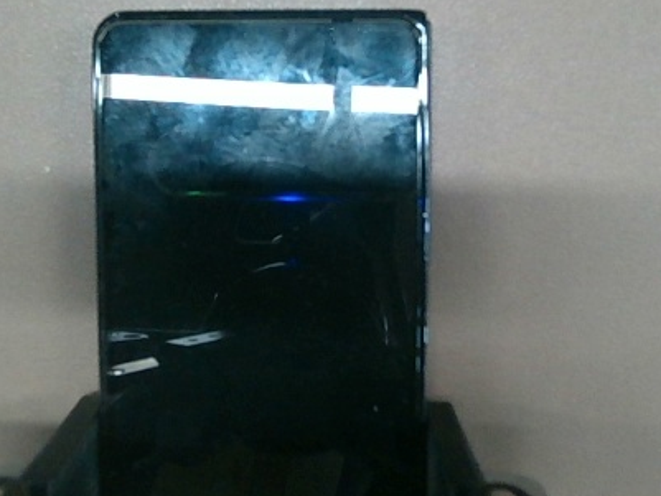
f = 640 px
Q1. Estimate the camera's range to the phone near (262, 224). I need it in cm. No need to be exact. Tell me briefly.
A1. From the viewpoint of this photo, the phone near (262, 224) is 13 cm away.

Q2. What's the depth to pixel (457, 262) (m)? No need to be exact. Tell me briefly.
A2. The distance from the camera to pixel (457, 262) is 0.15 m.

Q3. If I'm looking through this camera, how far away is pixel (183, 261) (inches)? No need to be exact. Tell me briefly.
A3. The distance between the lens and pixel (183, 261) is 5 in.

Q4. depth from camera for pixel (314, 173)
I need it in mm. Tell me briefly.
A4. Relative to the camera, pixel (314, 173) sits at a depth of 129 mm.

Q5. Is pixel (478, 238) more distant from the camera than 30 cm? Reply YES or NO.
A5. NO.

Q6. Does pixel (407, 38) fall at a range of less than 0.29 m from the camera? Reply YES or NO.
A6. YES.

